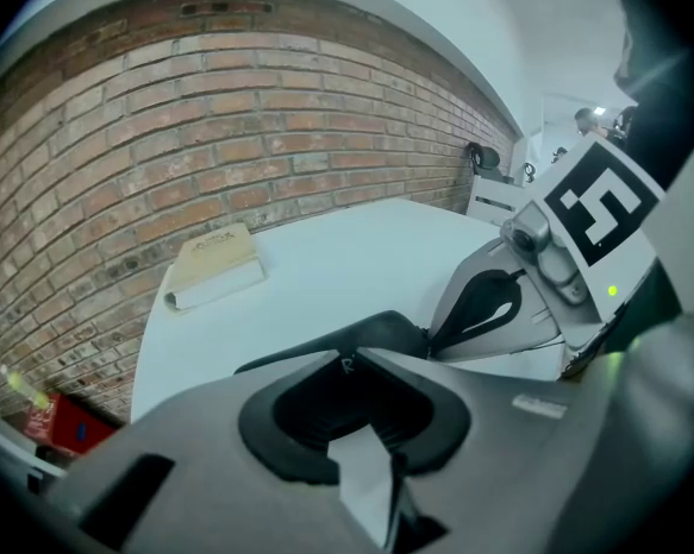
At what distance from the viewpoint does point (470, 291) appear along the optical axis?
0.141m

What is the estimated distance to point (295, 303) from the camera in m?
0.236

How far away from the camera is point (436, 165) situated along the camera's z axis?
76.7cm

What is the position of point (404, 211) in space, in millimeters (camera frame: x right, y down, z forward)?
(183, -210, 538)

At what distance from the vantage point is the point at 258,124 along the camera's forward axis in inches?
12.54

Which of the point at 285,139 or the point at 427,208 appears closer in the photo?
the point at 285,139

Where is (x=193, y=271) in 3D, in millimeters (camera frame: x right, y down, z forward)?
(-239, -5, 228)

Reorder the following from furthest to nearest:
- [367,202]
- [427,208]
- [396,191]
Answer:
1. [396,191]
2. [367,202]
3. [427,208]

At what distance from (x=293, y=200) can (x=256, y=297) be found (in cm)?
33.3

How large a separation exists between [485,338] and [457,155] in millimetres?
1197

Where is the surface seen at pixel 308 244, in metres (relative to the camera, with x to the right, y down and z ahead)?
(-0.081, -0.070, 0.375)

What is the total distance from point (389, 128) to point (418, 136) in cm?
18.7

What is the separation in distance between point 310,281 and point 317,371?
0.197 m

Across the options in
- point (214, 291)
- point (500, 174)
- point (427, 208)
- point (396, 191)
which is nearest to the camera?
point (214, 291)

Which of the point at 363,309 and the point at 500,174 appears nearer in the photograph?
the point at 363,309

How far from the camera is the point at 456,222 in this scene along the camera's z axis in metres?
0.451

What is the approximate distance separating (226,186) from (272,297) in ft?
1.063

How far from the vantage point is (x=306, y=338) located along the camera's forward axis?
0.193 meters

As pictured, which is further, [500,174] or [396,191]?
[500,174]

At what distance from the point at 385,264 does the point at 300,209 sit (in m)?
0.329

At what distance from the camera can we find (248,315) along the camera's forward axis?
0.219m

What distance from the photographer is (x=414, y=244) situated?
1.165 ft

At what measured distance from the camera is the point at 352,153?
1.640ft
